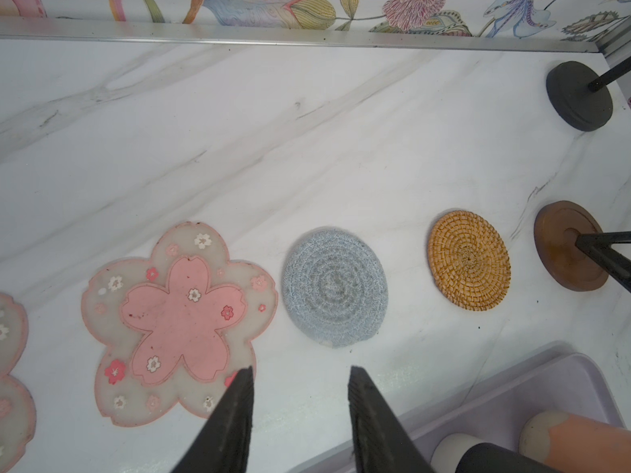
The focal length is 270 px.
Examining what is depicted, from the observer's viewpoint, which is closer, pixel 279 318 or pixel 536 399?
pixel 279 318

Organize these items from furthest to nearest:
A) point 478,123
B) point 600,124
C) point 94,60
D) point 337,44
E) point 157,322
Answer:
1. point 600,124
2. point 478,123
3. point 337,44
4. point 94,60
5. point 157,322

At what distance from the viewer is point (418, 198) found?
12.65 inches

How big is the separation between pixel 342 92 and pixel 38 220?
32.2 centimetres

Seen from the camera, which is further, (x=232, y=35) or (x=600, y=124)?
(x=600, y=124)

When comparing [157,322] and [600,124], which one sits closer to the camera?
[157,322]

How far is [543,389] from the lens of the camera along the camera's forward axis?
12.00 inches

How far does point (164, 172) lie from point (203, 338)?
0.146 m

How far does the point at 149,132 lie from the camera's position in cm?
25.2

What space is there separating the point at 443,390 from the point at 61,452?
31.8 cm

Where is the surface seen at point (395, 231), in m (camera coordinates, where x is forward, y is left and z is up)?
(0.303, -0.087, 0.005)

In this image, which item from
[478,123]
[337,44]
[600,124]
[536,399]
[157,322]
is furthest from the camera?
[600,124]

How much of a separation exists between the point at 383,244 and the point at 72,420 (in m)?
0.294

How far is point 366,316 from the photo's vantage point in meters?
0.266

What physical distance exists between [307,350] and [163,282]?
13.8cm

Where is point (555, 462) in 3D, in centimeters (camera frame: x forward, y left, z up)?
(24.4, -20.3, -18.0)

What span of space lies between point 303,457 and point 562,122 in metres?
0.550

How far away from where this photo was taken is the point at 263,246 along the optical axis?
0.258 metres

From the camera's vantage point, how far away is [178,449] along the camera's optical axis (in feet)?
0.672

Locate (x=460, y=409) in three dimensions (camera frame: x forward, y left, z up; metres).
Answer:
(0.267, -0.137, -0.153)

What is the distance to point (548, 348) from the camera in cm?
32.4

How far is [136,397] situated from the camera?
0.204m

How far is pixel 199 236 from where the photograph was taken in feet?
0.796
